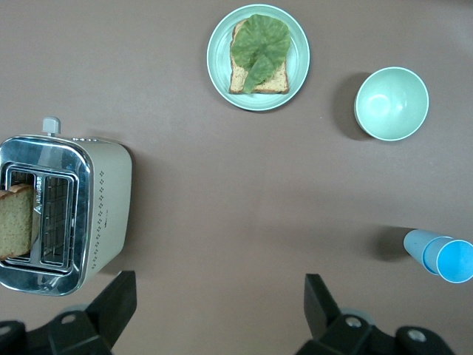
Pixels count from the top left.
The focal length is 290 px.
Q1. What is the vertical displacement of the toaster located at 79,177 from the gripper axis in the tool frame? Round it.
A1. 4 cm up

Q2. Is the toaster located at 79,177 to your left, gripper-wise? Answer yes or no.
A2. Yes

